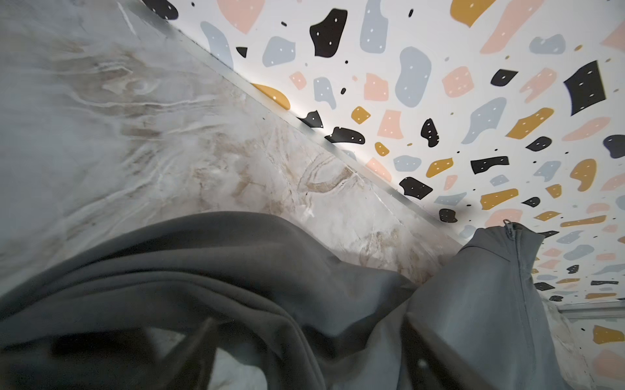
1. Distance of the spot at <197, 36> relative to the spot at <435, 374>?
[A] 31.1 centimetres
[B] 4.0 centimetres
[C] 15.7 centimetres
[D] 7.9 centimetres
[A] 31.1 centimetres
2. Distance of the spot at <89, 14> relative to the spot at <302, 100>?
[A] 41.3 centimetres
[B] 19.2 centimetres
[B] 19.2 centimetres
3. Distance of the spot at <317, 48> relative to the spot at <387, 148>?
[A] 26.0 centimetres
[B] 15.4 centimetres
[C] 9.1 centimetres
[B] 15.4 centimetres
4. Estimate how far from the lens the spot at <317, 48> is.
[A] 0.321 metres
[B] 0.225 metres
[B] 0.225 metres
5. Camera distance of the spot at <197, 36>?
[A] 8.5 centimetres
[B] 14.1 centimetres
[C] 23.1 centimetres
[C] 23.1 centimetres
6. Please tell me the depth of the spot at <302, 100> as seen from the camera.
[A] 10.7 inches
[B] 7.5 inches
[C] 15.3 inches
[A] 10.7 inches
